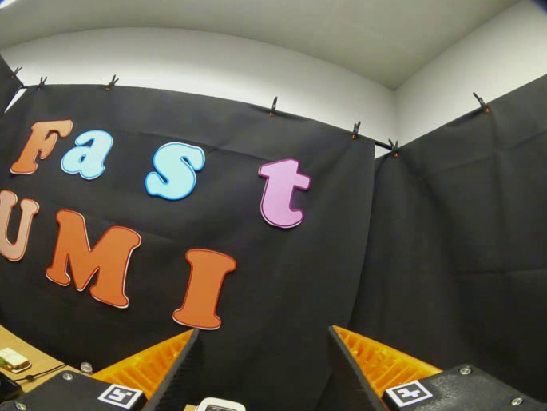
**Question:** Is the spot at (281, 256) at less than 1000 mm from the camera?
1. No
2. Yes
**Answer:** 2. Yes

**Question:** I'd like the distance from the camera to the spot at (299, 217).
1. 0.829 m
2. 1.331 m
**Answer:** 1. 0.829 m

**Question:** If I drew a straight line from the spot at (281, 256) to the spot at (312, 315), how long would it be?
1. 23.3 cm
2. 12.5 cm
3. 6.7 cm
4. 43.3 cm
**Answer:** 1. 23.3 cm

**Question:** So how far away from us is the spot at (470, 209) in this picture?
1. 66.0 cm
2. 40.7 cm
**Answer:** 1. 66.0 cm

